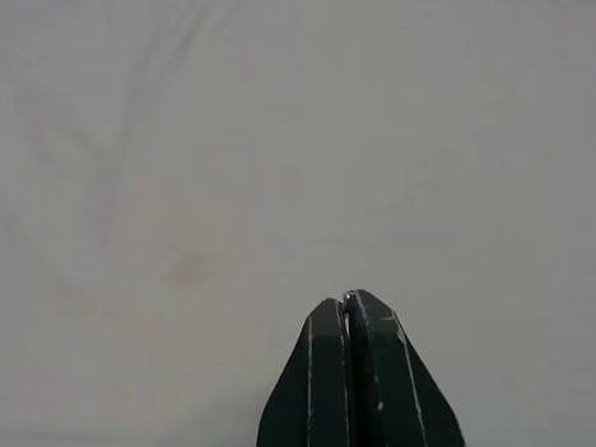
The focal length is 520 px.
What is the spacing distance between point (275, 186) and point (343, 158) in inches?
1.98

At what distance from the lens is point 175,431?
28.3cm

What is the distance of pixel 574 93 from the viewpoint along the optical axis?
353 mm

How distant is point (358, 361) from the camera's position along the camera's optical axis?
0.08m

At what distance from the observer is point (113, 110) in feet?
1.40

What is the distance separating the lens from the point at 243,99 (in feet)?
1.33

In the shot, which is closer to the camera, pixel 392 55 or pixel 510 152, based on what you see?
pixel 510 152

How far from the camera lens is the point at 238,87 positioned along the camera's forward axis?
1.363 feet

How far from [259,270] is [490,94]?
20.5cm

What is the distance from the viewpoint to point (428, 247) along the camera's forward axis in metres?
0.31

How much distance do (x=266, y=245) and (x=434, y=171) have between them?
12.0cm

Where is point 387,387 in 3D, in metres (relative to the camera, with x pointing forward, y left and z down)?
(0.073, -0.013, 0.023)

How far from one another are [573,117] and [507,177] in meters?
0.07

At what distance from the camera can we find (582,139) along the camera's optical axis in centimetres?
33.3

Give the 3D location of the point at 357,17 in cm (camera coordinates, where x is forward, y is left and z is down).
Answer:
(43.7, -5.0, -17.4)

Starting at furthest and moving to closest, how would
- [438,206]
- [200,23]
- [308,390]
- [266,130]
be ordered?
[200,23], [266,130], [438,206], [308,390]

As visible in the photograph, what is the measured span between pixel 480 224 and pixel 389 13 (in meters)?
0.21

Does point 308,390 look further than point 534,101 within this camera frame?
No

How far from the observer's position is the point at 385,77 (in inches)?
15.49

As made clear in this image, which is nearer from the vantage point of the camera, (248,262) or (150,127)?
(248,262)

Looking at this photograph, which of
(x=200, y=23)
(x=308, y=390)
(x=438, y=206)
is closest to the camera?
(x=308, y=390)

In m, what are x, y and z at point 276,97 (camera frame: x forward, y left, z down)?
(0.402, 0.016, -0.097)

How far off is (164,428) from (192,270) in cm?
9.5
